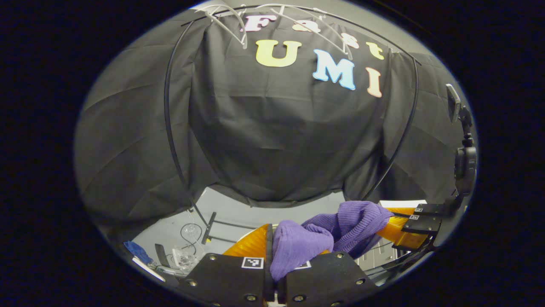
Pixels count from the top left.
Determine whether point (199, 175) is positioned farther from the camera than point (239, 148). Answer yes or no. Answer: yes
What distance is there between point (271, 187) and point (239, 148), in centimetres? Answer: ~45.5 cm
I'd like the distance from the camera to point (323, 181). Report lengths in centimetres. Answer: ~111.4 cm
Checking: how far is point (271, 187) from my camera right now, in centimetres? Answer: ~110.2 cm
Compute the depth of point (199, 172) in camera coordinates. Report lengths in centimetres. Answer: ~106.7 cm
